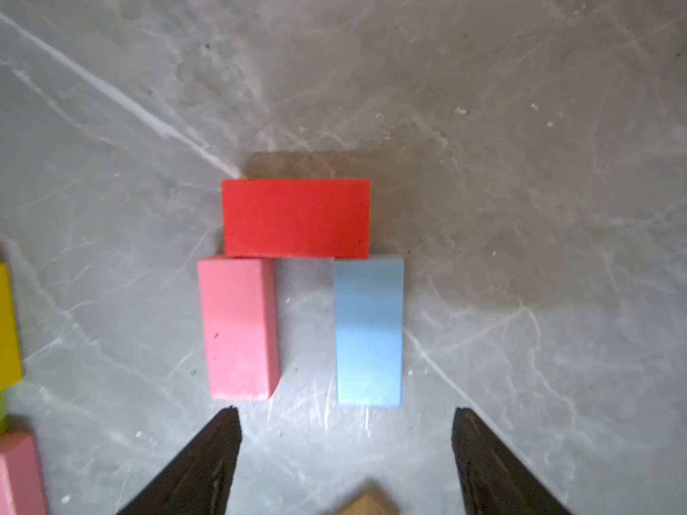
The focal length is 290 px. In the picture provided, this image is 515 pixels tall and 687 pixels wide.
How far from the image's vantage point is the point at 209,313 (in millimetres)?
127

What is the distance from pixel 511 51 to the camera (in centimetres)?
11.8

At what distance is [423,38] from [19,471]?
28.8 cm

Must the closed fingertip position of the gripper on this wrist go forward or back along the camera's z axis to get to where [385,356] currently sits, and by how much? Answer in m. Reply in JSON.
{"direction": "forward", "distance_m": 0.036}

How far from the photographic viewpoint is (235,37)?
12.5 cm

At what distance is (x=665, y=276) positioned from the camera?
0.125 metres

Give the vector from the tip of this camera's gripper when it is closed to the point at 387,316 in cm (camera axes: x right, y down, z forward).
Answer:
(2.0, -2.7, 3.3)

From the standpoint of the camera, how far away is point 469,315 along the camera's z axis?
0.435 feet

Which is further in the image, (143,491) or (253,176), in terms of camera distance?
(253,176)

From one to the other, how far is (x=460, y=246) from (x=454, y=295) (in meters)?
0.021

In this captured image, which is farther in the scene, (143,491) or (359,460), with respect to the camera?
(359,460)

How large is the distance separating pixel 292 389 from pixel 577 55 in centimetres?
18.4

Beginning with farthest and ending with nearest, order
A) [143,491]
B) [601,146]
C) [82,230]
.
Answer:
1. [82,230]
2. [601,146]
3. [143,491]

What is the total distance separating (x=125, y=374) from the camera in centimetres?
15.1

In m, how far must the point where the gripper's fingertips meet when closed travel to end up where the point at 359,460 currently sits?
0.071

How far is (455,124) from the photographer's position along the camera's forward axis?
123 mm

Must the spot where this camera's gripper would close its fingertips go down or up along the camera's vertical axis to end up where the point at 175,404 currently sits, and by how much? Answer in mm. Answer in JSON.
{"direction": "down", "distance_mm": 22}

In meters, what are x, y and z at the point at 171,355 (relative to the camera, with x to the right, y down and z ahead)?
(-0.089, 0.047, 0.148)

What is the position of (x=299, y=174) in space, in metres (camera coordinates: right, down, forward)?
(-0.020, -0.035, 0.131)

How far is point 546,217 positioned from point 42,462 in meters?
0.290

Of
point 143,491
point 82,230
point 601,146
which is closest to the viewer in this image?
point 143,491

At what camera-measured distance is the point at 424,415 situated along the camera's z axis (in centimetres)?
14.2

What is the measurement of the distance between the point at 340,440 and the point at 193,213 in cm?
12.8

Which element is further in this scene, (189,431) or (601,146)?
(189,431)

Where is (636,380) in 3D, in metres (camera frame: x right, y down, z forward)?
(0.132, 0.052, 0.132)

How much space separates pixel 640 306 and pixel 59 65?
279mm

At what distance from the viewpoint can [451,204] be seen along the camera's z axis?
0.415 feet
